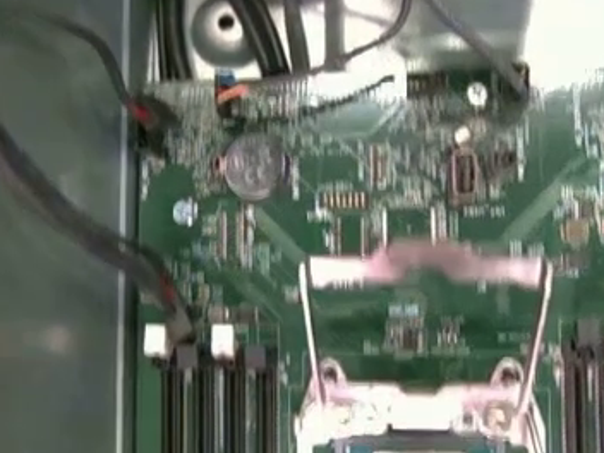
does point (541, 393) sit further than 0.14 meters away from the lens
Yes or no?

yes

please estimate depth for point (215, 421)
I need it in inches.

~8.5 inches

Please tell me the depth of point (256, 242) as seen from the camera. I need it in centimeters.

~22.0 centimeters

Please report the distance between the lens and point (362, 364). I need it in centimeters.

~21.2 centimeters

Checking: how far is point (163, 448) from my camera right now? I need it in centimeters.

~21.4 centimeters

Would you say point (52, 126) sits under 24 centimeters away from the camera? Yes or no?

yes

